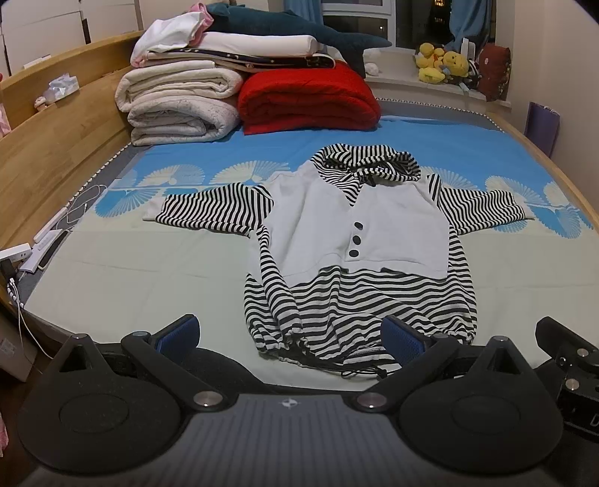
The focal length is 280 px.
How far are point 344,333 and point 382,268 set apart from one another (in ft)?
0.59

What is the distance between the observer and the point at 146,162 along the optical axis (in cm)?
104.1

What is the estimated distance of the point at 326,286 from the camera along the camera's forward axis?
51.7 centimetres

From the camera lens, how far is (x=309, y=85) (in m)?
0.93

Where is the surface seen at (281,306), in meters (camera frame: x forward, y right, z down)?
(0.427, -0.019, 0.088)

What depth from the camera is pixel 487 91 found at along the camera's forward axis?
1188 mm

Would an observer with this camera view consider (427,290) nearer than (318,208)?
Yes

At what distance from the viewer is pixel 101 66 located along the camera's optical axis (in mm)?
896

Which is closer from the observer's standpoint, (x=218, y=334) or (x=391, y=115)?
(x=218, y=334)

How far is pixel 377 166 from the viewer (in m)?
0.79

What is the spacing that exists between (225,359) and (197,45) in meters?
1.24

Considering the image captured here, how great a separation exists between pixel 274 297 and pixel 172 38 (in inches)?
47.33

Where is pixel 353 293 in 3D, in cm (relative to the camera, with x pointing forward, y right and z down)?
(50.8, 11.1, 8.1)

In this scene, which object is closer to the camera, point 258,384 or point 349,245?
point 258,384

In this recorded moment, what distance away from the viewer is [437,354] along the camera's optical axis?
8.0cm

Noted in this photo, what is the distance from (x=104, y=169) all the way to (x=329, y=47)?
1.17 meters

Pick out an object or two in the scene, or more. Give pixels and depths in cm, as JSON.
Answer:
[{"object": "bed", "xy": [131, 285], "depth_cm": 57.0}]

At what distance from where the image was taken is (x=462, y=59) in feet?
3.80
